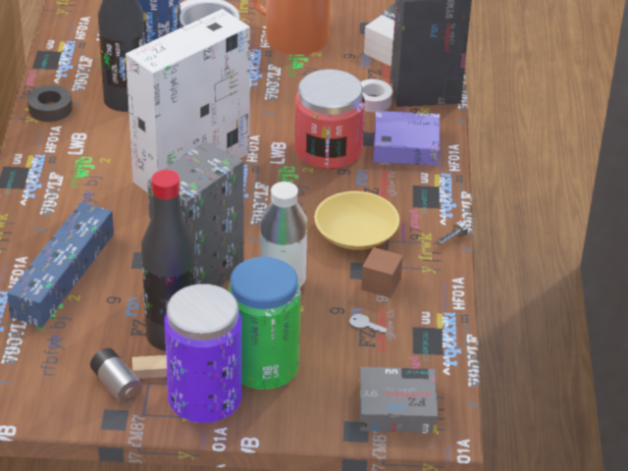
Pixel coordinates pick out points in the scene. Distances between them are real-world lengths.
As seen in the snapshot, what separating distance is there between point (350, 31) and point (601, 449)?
877 mm

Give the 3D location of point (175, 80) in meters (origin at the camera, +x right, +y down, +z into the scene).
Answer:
(-0.169, -0.188, 2.061)

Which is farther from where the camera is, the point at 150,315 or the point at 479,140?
the point at 479,140

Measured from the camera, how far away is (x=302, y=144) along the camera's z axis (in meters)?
2.203

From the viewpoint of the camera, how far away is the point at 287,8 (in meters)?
2.365

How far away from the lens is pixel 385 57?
2.396 meters

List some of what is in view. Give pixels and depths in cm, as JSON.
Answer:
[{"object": "box", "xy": [406, 137], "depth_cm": 222.6}, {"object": "bowl", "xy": [356, 220], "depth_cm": 213.2}]

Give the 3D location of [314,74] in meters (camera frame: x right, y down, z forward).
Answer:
(0.001, -0.209, 2.200)

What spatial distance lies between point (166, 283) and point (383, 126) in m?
0.485

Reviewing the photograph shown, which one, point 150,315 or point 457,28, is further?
point 457,28

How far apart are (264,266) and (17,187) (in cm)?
46.0

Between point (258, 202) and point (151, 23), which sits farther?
point (151, 23)

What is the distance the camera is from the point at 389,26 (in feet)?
7.845

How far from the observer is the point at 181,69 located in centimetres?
205.8

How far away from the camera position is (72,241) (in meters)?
2.032

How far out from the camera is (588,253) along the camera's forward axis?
10.226 feet

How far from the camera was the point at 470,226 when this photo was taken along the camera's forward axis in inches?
84.05

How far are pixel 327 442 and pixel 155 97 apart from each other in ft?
1.596
